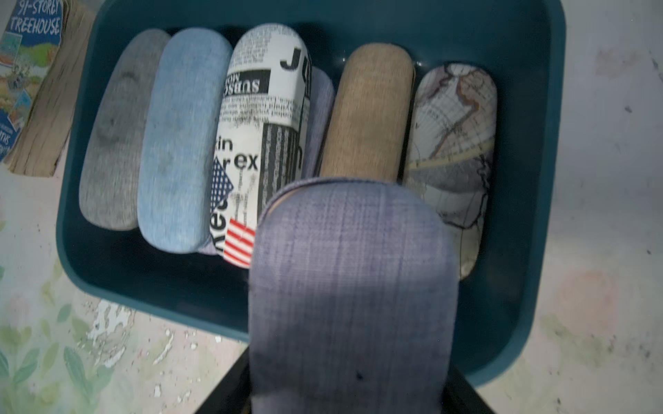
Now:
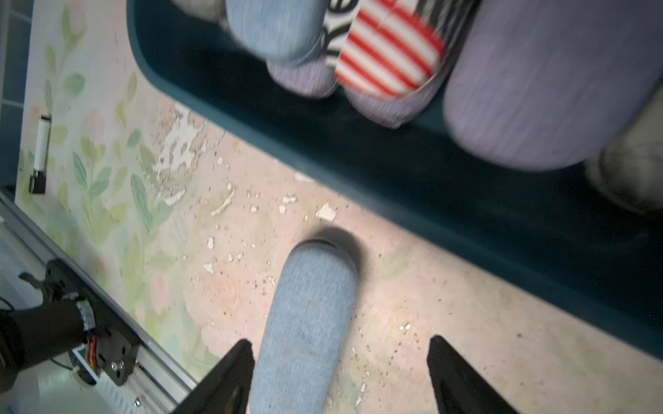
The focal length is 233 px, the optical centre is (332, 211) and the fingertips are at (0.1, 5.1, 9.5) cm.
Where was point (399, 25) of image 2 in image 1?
[251, 237]
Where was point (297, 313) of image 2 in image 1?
out of view
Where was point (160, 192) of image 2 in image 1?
[98, 358]
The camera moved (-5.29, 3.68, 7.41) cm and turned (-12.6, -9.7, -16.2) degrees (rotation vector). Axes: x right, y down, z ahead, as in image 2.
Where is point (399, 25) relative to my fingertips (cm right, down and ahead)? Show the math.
Same point in image 1: (251, 237)
Lens distortion: small, but non-square pixels can throw off triangulation
Depth by eye ≈ 9.3 cm
Right of the camera ≈ 2.7 cm
Down from the camera ≈ -7.0 cm
From the fingertips = (right, down, depth) − fingertips = (2.7, -7.0, 9.3) − (0.1, 5.1, 9.5) = (2.6, -12.1, -0.2) cm
If I closed now, would that point be between the fingertips? no
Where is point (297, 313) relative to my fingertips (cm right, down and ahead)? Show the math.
Same point in image 1: out of view, so can't triangulate
Depth by eye ≈ 17.0 cm
Right of the camera ≈ -2.6 cm
Down from the camera ≈ 6.9 cm
From the fingertips = (right, down, depth) − fingertips = (-2.6, 6.9, 17.0) − (0.1, 5.1, 9.5) = (-2.7, 1.8, 7.5) cm
If I closed now, would that point be between the fingertips? no
